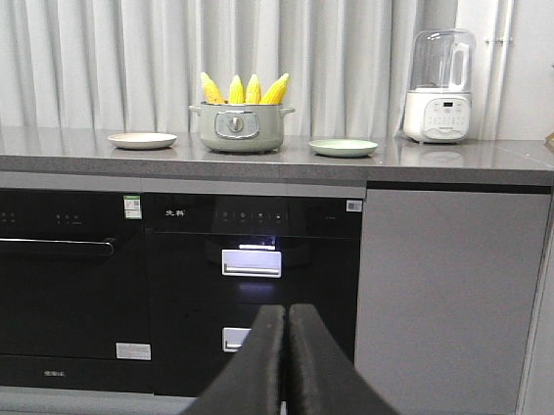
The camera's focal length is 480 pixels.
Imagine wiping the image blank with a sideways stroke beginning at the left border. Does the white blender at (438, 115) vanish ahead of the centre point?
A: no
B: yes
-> A
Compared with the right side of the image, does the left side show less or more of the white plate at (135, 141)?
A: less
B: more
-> B
